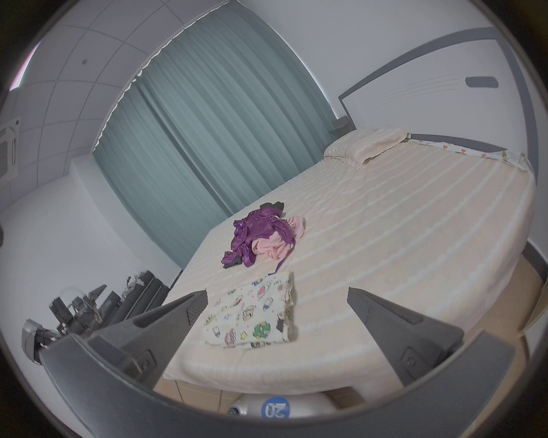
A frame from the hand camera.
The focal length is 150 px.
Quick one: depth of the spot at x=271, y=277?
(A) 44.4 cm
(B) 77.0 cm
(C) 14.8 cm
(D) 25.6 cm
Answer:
A
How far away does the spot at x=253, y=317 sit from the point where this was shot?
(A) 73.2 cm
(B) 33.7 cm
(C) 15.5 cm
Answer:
B
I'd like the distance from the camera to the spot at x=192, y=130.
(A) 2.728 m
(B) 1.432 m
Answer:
B
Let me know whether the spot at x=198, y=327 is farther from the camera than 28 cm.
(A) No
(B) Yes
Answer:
B
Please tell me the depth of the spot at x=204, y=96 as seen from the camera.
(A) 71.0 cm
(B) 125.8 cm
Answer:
B
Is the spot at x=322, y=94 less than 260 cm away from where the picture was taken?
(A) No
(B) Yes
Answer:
B
